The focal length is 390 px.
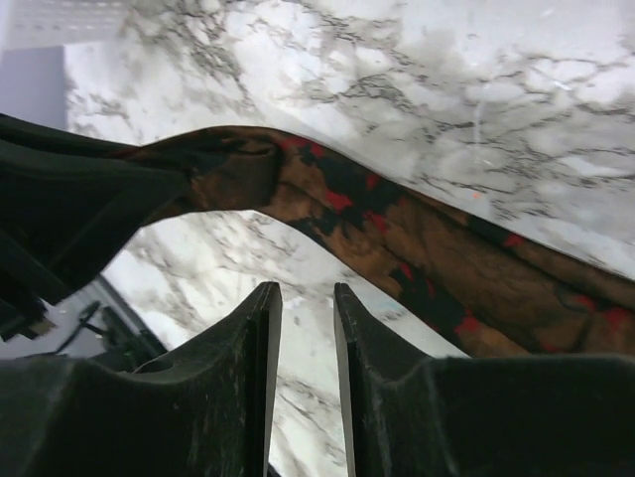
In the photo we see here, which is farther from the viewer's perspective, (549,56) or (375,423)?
(549,56)

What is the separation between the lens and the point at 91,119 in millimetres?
460

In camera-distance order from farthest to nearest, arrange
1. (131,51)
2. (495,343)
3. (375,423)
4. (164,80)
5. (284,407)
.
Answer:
(131,51) → (164,80) → (284,407) → (495,343) → (375,423)

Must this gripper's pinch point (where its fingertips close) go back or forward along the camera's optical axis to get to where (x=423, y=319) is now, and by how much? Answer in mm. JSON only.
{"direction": "forward", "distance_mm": 52}

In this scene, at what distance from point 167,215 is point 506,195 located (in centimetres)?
17.1

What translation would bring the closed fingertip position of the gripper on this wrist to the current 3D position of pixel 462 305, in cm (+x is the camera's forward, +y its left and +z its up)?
(3.4, -7.3, -1.1)

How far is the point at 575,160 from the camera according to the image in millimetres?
150

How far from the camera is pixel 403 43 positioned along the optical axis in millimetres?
189

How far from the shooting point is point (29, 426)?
31 mm

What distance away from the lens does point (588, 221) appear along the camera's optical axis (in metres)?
0.151

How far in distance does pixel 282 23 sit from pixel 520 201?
176mm

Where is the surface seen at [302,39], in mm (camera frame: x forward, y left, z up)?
(230, 11, 120)

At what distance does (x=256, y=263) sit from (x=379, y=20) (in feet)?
0.593

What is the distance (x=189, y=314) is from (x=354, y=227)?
0.766 feet

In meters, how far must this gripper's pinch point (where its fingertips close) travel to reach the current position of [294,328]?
0.136

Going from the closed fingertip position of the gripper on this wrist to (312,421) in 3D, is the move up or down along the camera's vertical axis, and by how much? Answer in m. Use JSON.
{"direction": "down", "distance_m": 0.112}

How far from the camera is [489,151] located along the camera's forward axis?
171mm

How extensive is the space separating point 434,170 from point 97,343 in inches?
20.13

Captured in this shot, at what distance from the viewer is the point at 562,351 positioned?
0.510ft

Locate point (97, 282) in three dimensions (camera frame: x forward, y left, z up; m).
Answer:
(0.529, 0.306, -0.057)

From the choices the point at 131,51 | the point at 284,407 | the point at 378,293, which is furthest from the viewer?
the point at 131,51

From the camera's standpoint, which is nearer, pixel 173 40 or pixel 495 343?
pixel 495 343

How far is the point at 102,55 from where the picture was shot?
41.2 cm

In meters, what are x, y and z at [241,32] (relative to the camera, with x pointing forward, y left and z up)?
(0.263, 0.054, 0.142)

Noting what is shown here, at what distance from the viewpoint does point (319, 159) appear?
21.9cm

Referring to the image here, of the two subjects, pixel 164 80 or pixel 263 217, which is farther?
pixel 164 80
